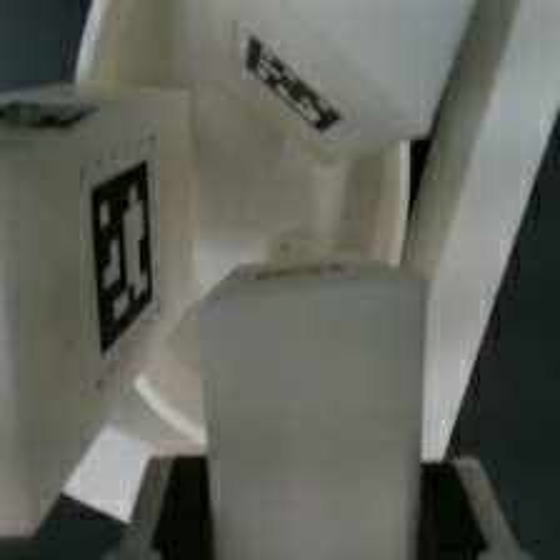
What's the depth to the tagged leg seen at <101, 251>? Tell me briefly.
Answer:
8.3 centimeters.
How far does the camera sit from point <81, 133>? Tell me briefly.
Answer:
Maybe 7.6 centimeters.
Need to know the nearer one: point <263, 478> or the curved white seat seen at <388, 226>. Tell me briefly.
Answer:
Point <263, 478> is closer to the camera.
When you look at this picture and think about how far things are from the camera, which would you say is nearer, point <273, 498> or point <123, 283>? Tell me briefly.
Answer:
Closer: point <273, 498>
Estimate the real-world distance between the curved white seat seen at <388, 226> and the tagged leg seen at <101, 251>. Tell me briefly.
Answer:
It's about 9.2 centimeters.
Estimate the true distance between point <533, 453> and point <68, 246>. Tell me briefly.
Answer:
Estimated: 18.6 centimeters.
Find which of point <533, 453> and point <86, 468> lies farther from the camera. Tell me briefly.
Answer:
Point <533, 453> is the farther one.
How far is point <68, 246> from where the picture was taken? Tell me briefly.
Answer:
Close to 7.4 centimeters.
